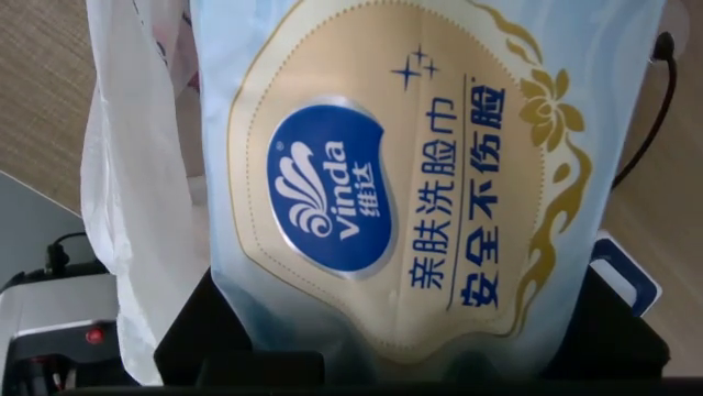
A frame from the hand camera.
The spot at pixel (651, 90) appears at a camera distance of 33.8 cm.
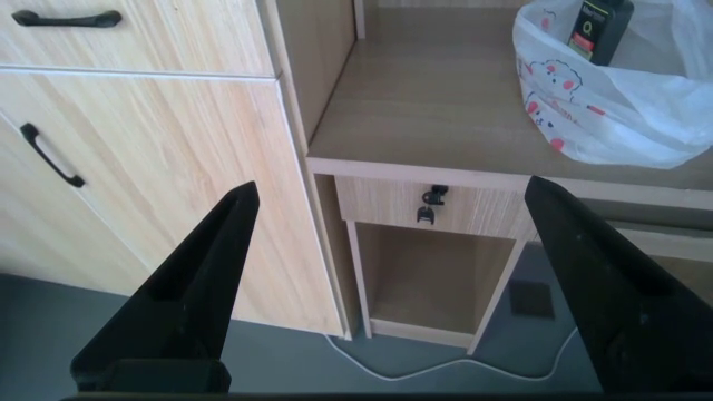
The spot at pixel (663, 114) appears at a camera distance of 35.0 cm.
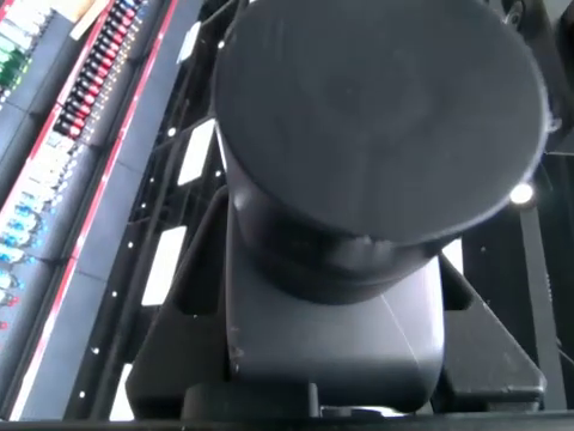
The spot at pixel (566, 26) appears at a camera distance of 20.9 cm.
